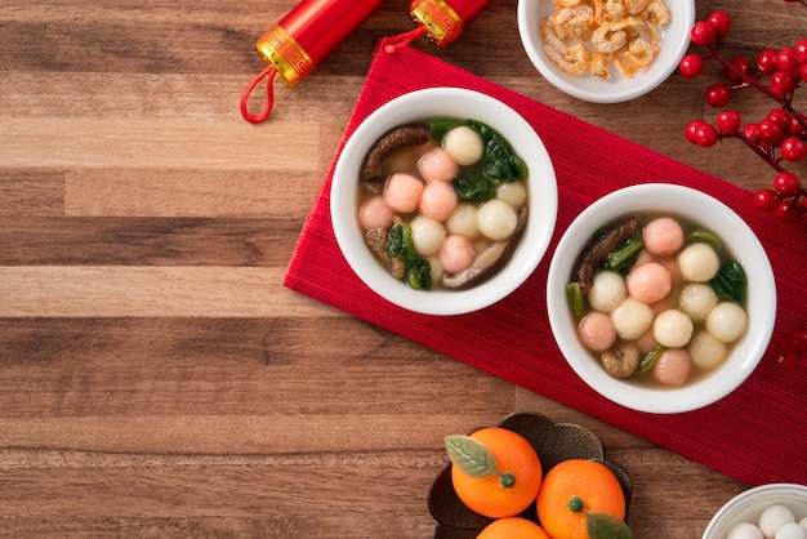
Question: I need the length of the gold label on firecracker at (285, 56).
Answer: 3.3 cm

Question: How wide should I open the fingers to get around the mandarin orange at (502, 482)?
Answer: 4.7 cm

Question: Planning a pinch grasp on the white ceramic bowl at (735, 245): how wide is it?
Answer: 11.7 cm

